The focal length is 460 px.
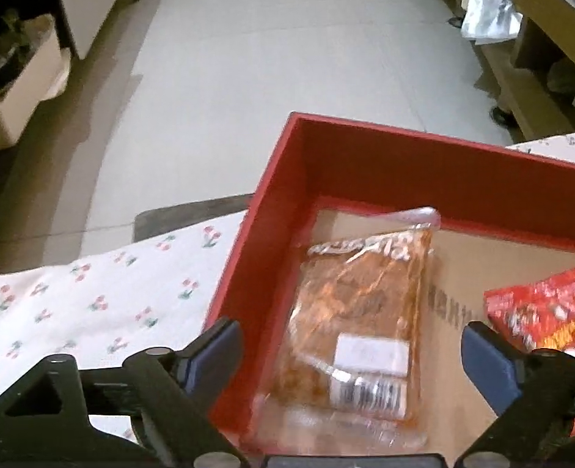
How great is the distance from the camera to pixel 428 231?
0.250m

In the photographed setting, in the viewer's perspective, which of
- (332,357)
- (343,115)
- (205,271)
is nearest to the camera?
(332,357)

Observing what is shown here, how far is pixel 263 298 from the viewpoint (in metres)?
0.238

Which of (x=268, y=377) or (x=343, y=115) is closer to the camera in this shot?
(x=268, y=377)

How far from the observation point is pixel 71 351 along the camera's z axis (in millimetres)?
249

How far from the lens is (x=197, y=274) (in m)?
0.279

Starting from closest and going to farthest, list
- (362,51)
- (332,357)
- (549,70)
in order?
(332,357) < (549,70) < (362,51)

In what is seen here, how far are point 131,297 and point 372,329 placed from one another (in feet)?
0.483

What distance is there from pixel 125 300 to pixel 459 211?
219 mm

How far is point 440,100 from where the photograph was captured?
0.832 meters

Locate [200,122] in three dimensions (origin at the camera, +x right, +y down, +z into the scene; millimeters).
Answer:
(-165, -205, 826)

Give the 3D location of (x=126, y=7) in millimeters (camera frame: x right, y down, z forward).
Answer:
(-512, -674, 1211)

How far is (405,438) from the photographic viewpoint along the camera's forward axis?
19.6cm

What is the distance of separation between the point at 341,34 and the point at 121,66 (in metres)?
0.526

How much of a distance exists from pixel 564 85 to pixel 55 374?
768mm

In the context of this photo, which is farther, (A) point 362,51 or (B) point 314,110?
(A) point 362,51

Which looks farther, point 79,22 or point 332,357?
point 79,22

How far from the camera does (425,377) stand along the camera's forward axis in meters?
0.230

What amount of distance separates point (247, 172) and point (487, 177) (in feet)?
1.716

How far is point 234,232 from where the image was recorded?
298 millimetres

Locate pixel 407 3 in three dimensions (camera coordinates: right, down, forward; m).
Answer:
(0.317, -0.641, 1.125)

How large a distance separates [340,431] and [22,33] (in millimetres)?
790

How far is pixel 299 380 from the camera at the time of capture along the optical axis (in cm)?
21.3
